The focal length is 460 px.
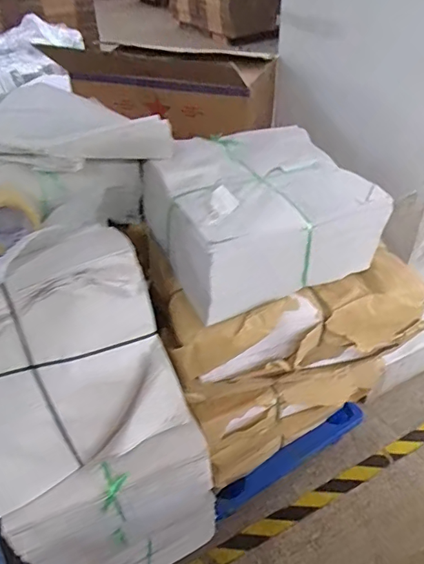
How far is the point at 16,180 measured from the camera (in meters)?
0.864

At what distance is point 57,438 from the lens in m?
0.780

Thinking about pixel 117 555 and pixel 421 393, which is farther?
pixel 421 393

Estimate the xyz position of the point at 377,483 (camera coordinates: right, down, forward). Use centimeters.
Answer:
(53.0, 64.4, 144.8)

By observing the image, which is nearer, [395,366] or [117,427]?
[117,427]

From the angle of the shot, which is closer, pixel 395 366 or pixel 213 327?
pixel 213 327

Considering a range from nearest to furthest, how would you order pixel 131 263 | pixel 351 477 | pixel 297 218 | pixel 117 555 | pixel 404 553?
pixel 131 263 < pixel 297 218 < pixel 117 555 < pixel 404 553 < pixel 351 477

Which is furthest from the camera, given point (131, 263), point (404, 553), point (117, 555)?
point (404, 553)

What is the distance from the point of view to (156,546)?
106.4 centimetres

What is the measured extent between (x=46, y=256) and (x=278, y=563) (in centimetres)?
106.9

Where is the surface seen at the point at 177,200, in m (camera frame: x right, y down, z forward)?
(-0.066, -0.153, 0.880)

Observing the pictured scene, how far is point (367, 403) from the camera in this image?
1662 millimetres

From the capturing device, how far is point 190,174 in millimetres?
932

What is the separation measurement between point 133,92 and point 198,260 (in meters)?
0.716

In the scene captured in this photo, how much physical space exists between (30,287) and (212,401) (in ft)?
1.793

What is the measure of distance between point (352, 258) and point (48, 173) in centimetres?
62.0

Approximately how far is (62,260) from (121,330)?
160 millimetres

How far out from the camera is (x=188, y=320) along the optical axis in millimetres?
869

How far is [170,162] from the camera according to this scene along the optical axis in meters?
0.978

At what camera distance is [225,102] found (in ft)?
4.490

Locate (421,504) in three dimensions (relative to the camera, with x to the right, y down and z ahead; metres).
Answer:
(0.642, 0.682, 1.387)

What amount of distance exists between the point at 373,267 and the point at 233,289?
1.066 ft

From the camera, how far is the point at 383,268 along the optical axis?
0.977 m
